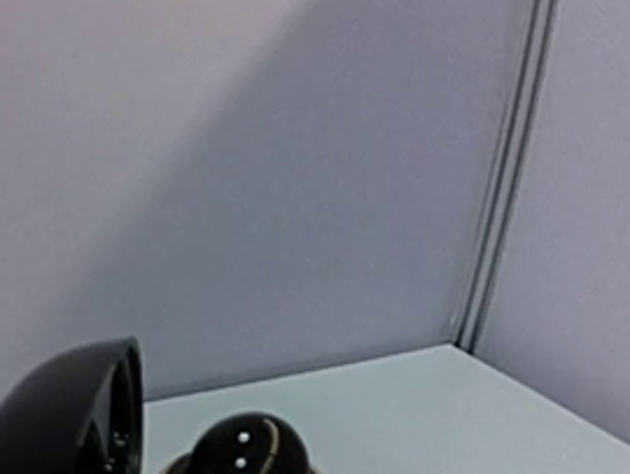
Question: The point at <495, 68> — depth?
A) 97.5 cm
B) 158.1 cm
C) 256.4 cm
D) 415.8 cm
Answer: A)

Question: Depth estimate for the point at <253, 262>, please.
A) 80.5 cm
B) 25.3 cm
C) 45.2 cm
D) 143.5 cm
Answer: A)

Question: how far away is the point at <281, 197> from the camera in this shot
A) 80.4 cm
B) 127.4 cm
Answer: A)

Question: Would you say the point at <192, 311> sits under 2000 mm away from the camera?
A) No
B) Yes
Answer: B)

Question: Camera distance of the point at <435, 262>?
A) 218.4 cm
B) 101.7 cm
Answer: B)

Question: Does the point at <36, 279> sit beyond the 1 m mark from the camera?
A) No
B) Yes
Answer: A)

